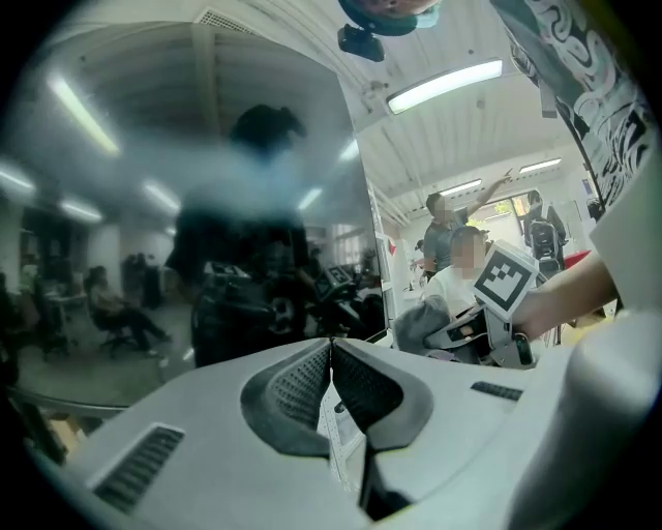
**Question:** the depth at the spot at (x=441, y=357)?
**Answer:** It's roughly 0.186 meters from the lens.

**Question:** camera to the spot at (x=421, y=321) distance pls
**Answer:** The depth is 0.227 meters.

